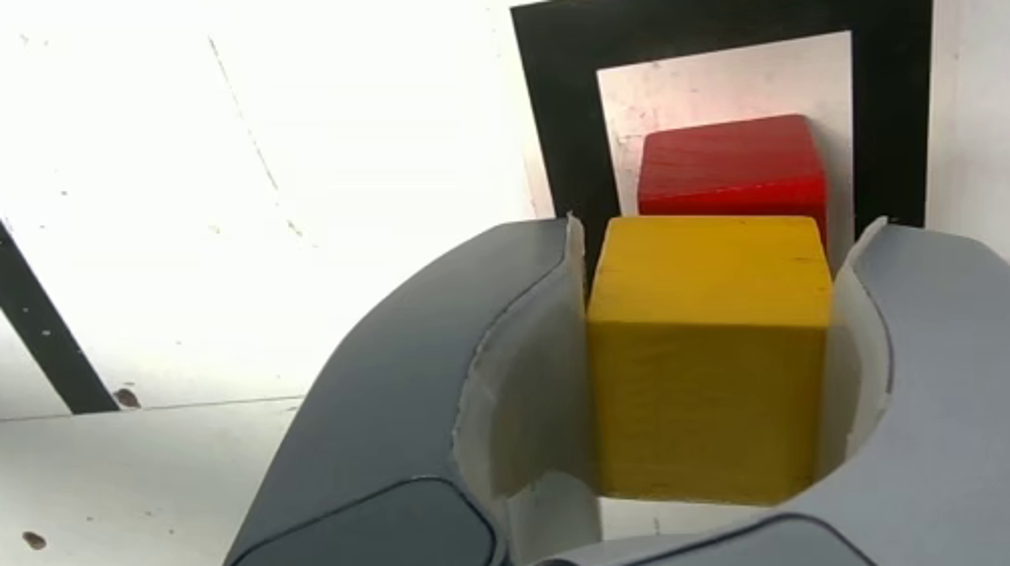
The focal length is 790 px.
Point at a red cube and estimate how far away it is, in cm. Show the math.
Location: (744, 166)
Edge pixels: (640, 178), (823, 178)
Apparent size = 823 - 640 = 183 px
Real size ≈ 3.9 cm
Distance = focal length × real size / apparent size = 790 × 3.9 / 183 = 16.8 cm
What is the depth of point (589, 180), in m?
0.211
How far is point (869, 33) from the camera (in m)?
0.184
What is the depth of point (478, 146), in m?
0.209
